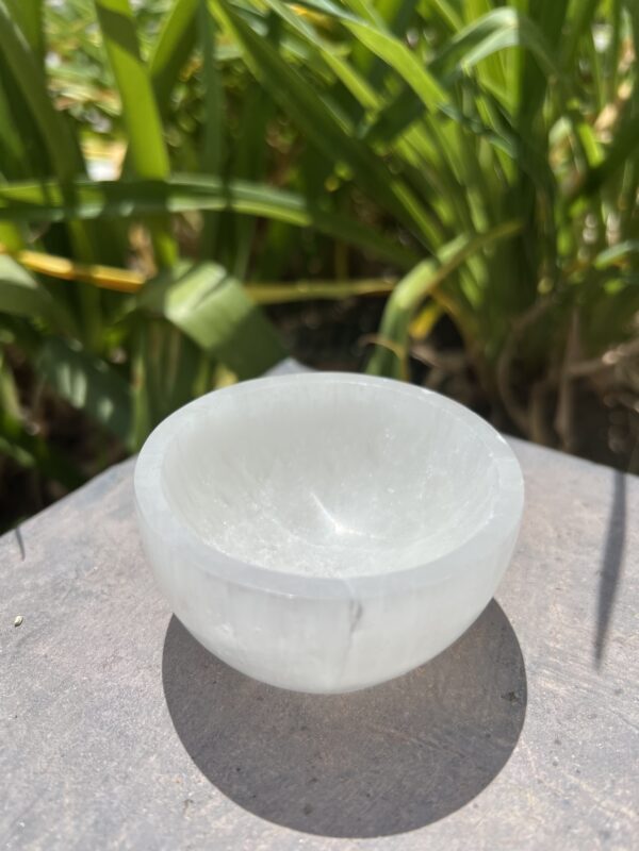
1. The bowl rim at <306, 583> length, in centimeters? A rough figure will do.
approx. 7 centimeters
